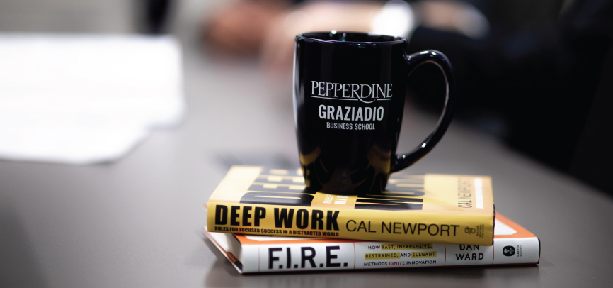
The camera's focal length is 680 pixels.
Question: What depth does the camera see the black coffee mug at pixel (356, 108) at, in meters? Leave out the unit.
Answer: 0.502

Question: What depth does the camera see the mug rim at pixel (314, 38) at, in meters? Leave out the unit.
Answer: 0.524

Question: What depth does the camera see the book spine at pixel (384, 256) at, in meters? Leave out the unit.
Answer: 0.475

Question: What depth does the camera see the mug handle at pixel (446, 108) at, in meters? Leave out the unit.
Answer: 0.532

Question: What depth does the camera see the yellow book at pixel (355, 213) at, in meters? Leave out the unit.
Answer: 0.475

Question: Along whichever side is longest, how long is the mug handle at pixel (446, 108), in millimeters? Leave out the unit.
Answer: 90

